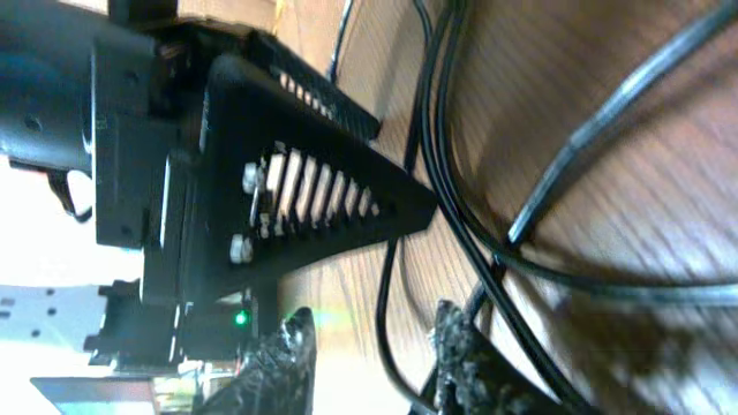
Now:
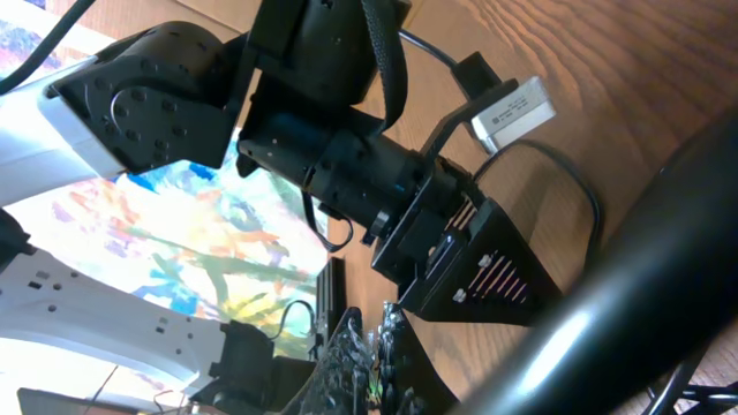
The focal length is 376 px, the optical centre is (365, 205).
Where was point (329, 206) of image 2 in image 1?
moved
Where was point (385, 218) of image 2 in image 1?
moved
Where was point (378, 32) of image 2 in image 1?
moved
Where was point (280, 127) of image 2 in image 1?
moved
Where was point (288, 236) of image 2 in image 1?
hidden
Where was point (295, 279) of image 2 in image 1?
hidden
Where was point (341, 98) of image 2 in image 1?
moved
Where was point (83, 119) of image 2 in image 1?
moved
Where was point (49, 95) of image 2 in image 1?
moved
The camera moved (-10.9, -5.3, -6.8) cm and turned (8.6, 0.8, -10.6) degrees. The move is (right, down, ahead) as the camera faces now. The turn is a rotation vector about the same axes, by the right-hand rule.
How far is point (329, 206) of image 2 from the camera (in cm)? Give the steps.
In image 1: it moved, so can't triangulate
Depth ≈ 22.5 cm
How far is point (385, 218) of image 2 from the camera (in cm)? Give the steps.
In image 1: it moved, so can't triangulate
Depth ≈ 20.7 cm
